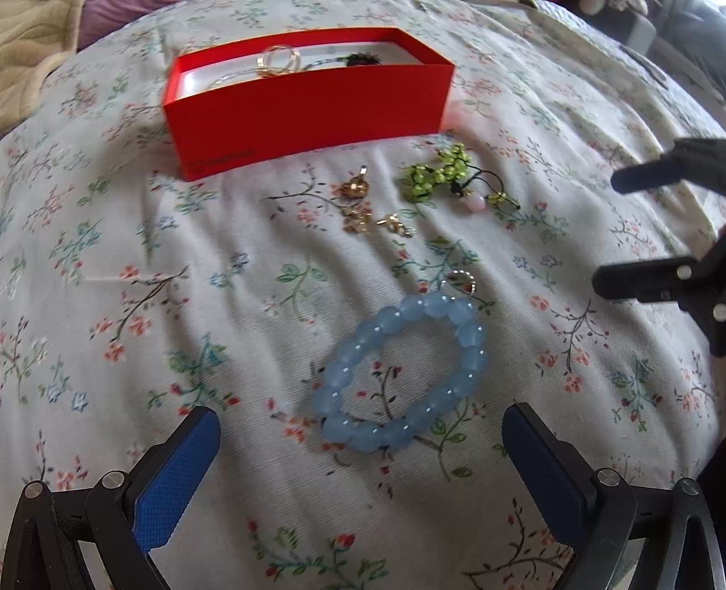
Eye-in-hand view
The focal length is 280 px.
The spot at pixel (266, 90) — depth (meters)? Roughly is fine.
Depth: 0.15 m.
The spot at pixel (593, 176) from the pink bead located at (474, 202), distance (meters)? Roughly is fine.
Estimated: 0.13 m.
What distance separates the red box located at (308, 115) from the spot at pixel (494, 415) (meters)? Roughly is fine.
They're about 0.19 m apart.
